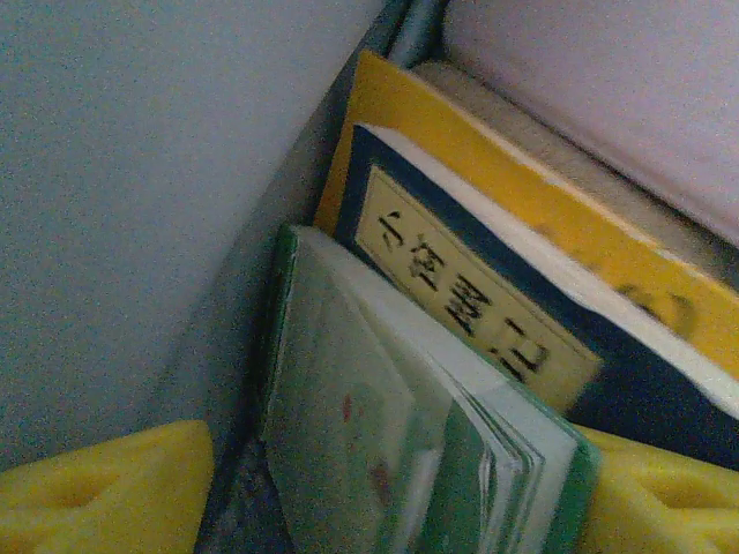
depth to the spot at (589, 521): 0.072 meters
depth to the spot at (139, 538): 0.067 meters
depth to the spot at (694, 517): 0.059 meters
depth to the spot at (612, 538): 0.066 meters
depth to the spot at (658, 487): 0.070 meters
